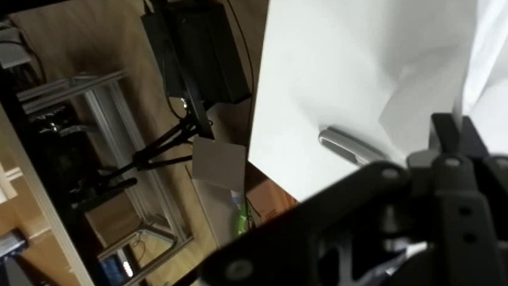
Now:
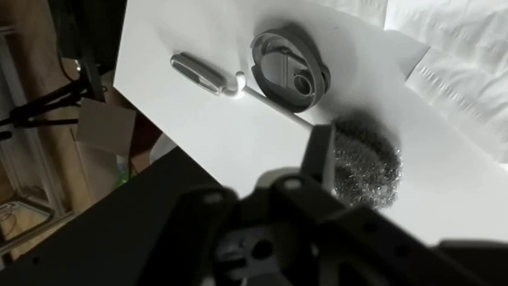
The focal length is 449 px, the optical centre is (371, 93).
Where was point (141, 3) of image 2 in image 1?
[275, 73]
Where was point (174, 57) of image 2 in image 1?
[321, 133]
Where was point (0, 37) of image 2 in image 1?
[113, 82]
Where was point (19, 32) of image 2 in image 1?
[128, 75]
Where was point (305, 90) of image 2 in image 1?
out of view
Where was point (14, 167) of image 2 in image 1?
[138, 198]
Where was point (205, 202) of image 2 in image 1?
on the gripper
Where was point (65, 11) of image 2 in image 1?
[168, 53]
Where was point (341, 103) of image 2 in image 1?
out of view
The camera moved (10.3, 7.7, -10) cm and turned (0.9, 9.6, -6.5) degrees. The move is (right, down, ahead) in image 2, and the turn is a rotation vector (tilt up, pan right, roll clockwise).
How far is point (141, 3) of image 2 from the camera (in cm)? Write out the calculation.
In image 1: (275, 73)
Lens distortion: small
With the camera's turn undone = (275, 73) rotated by (-0.9, -9.6, 6.5) degrees = (196, 64)
Shift in y = 64 - 3 = 61 px
Pixels from centre = 64 - 93 = -29 px
Depth = (focal length × move down - pixels from centre × move ahead) / shift = (449 × 7.7 - (-29) × (-10)) / 61 = (3457.3 - 290) / 61 = 3167.3 / 61 = 51.9 cm
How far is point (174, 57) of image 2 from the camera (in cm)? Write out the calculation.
In image 1: (321, 133)
Lens distortion: small
With the camera's turn undone = (321, 133) rotated by (-0.9, -9.6, 6.5) degrees = (238, 131)
Shift in y = 131 - 57 = 74 px
Pixels from centre = 131 - 93 = 38 px
Depth = (focal length × move down - pixels from centre × move ahead) / shift = (449 × 7.7 - 38 × (-10)) / 74 = (3457.3 - (-380)) / 74 = 3837.3 / 74 = 51.9 cm
